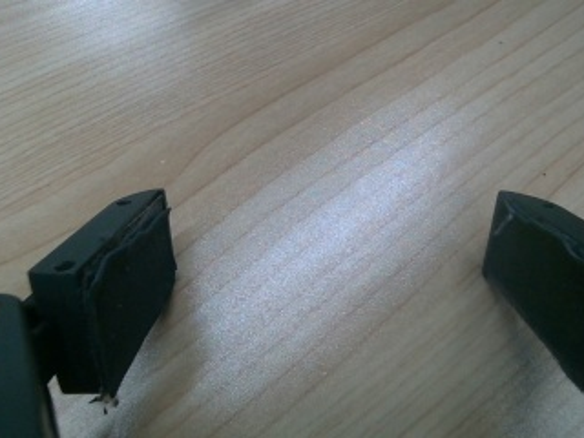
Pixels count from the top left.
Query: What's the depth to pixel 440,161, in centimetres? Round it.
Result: approx. 12 cm
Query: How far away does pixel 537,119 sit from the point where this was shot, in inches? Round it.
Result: approx. 5 in
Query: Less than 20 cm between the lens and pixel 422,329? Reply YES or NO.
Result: YES
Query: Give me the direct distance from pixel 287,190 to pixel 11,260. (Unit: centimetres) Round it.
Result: approx. 8 cm
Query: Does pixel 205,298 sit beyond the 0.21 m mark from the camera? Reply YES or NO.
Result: NO
